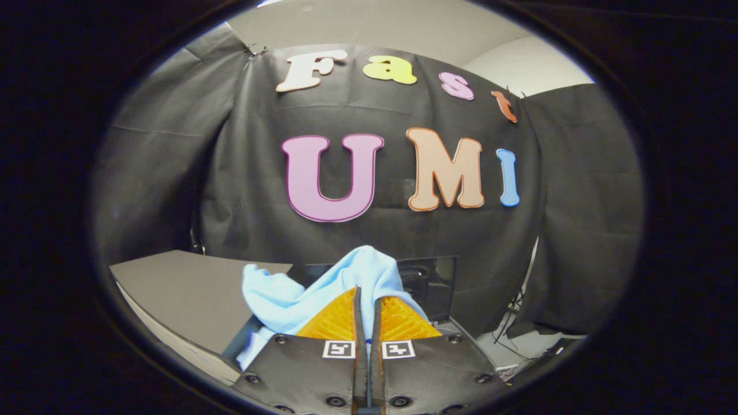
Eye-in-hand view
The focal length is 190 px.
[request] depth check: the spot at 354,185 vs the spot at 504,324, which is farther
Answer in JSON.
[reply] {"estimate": "spot at 504,324"}
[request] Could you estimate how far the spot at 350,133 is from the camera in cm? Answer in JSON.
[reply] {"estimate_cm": 52.4}
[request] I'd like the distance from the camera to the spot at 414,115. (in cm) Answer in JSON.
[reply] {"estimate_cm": 55.7}
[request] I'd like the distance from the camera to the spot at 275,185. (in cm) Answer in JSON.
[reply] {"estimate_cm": 52.4}
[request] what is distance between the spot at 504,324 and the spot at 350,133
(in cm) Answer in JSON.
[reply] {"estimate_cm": 161.0}
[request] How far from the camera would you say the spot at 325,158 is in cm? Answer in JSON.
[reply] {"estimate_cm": 52.8}
